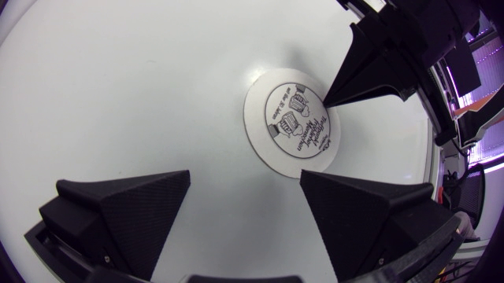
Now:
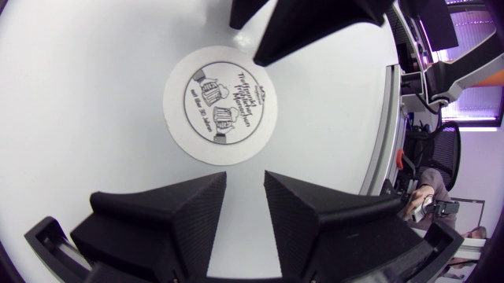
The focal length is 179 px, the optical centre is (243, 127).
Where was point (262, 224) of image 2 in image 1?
hidden
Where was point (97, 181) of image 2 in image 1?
[251, 199]
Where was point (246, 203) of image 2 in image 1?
hidden
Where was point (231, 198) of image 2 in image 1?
hidden
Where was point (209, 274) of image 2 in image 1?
out of view
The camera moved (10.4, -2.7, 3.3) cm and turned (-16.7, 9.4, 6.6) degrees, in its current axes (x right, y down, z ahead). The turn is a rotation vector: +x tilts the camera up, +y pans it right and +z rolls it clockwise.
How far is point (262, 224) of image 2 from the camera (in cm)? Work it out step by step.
Same point in image 1: hidden, so can't triangulate
Depth: about 16.2 cm
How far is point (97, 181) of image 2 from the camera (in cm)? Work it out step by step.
Same point in image 1: (251, 199)
Lens distortion: too large to triangulate
Depth: about 10.2 cm
